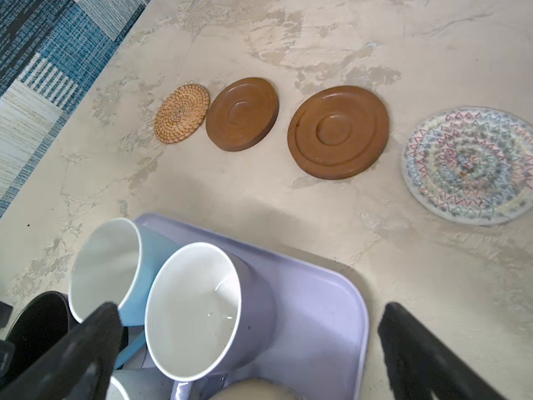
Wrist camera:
Moving straight along its axis, the tool tip reaches the level of the rattan coaster at (182,110) after three hundred eighty-three millimetres.
In this image, the rattan coaster at (182,110) sits on the gripper's left.
In the pointing direction, the distance still to close between the jaws and the light blue cup at (123,253) is one hundred fifty-seven millimetres.
In the gripper's frame, the tray at (312,358) sits relative to its pointing line, up or down, at one hundred sixty millimetres down.
The approach-axis offset between the TCP and the tray at (312,358) is eighty-two millimetres.
